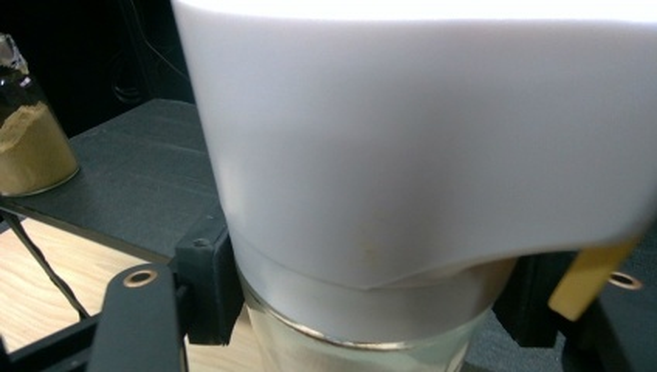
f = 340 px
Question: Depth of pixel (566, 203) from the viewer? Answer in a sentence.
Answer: Pixel (566, 203) sits 46 millimeters from the camera.

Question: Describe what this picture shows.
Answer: A close view from a gripper shows its black jaws on either side of a clear container topped by a big smooth white object, with a jar of powder standing off to the left.

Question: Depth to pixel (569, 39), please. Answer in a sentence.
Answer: The camera depth at pixel (569, 39) is 36 millimeters.

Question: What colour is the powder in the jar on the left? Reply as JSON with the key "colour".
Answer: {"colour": "brown"}

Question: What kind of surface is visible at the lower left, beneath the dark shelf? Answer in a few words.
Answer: Light wood-look surface

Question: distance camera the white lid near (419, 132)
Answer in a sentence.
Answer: From the look of it, the white lid near (419, 132) is 41 millimeters from the camera.

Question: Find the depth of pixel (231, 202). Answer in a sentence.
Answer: The distance between the lens and pixel (231, 202) is 62 millimeters.

